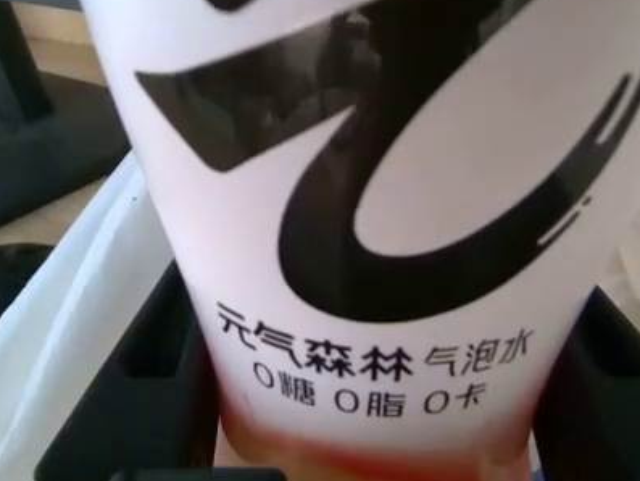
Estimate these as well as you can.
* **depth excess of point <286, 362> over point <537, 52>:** 1 inch
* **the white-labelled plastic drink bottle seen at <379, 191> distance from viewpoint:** 2 inches
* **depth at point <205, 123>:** 2 inches
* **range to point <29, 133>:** 13 inches
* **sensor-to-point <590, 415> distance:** 3 inches
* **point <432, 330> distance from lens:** 2 inches
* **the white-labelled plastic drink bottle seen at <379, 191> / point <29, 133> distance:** 13 inches
